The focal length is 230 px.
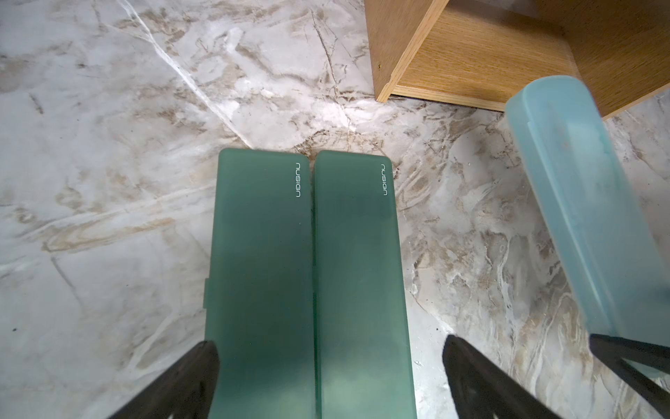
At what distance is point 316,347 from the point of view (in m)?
0.159

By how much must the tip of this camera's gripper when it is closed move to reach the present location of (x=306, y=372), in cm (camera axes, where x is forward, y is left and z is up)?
(5.6, 1.6, -4.2)

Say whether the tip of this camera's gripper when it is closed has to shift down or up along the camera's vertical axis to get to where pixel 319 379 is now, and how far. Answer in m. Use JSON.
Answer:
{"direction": "down", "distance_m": 0.048}

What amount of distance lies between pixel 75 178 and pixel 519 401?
0.264m

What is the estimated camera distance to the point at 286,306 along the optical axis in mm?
157

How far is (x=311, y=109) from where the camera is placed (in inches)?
8.99

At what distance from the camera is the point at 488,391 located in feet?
0.223

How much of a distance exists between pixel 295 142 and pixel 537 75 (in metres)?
0.318

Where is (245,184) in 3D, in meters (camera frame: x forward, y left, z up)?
(0.169, 0.062, 0.022)

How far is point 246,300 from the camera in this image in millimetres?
152

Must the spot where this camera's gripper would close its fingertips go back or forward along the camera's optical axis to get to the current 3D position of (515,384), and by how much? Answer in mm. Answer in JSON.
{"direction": "back", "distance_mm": 29}

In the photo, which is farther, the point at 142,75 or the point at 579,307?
the point at 142,75

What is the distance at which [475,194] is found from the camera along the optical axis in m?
0.253

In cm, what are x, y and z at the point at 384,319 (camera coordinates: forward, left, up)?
(17.2, -3.9, -7.0)

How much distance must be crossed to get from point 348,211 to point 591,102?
0.210m

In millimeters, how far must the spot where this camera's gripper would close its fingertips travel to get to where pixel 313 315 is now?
70

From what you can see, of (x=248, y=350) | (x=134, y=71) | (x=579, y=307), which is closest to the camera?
(x=248, y=350)

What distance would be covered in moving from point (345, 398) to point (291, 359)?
0.142 feet

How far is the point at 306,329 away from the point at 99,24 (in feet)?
0.937

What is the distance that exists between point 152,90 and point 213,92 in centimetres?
4.6

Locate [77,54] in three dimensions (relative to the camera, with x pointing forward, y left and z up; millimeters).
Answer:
(187, 201, 122)

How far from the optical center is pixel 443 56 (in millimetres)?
261

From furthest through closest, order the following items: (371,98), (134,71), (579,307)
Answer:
(371,98) > (134,71) > (579,307)

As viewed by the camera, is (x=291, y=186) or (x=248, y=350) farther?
(x=291, y=186)

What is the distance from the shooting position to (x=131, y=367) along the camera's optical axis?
151 mm

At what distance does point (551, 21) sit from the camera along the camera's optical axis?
35.1 centimetres

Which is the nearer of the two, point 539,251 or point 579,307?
point 579,307
